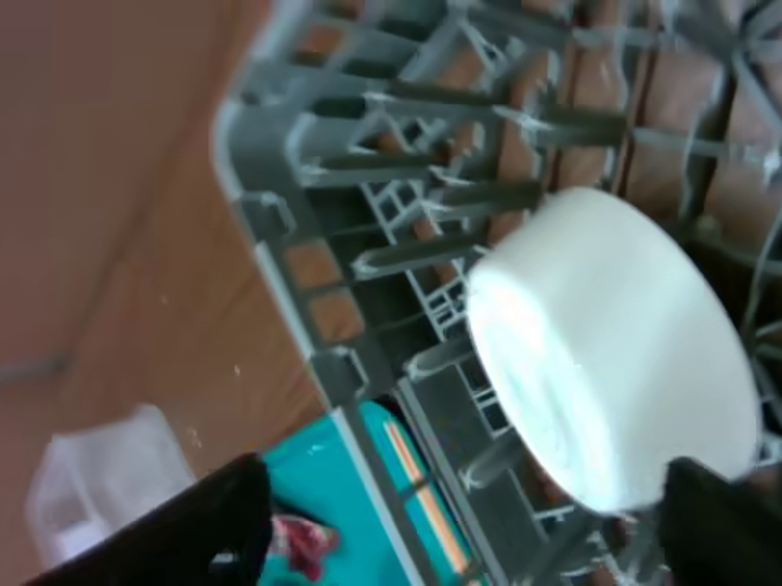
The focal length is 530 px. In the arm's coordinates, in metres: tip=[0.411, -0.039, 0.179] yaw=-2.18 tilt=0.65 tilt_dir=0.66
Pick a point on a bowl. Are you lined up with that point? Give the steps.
Bowl: pixel (616, 352)
Spot straight below the gripper: (604, 372)
Error right in the image ≈ 0.002 m
Error up in the image ≈ 0.005 m
Image right, in the arm's axes = (cos(yaw), sin(yaw)) = (cos(-2.18), sin(-2.18)) = (-0.572, -0.820)
Image up, in the arm's axes = (-sin(yaw), cos(yaw)) = (0.820, -0.572)
Move = error right · image right + error up · image up = 0.002 · (-0.572, -0.820) + 0.005 · (0.820, -0.572) = (0.003, -0.004) m
New position = tip + move = (0.411, -0.039) + (0.003, -0.004) = (0.414, -0.043) m
Distance to move = √(0.003² + (-0.004)²) = 0.005 m
Lined up (within 0.02 m)? 0.005 < 0.02, so yes
